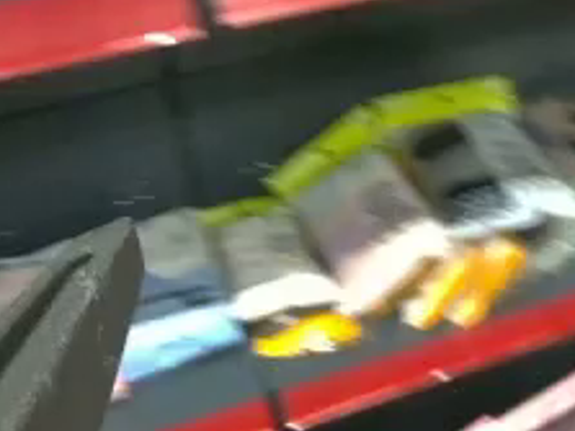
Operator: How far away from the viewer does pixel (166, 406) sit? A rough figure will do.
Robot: 814 mm.
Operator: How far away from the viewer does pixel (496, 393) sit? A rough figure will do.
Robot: 1147 mm.
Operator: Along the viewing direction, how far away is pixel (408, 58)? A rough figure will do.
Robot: 985 mm.
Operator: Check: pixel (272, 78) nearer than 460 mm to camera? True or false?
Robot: False.
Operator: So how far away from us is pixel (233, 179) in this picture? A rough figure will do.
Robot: 1025 mm.
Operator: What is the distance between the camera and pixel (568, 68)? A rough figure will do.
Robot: 1047 mm.
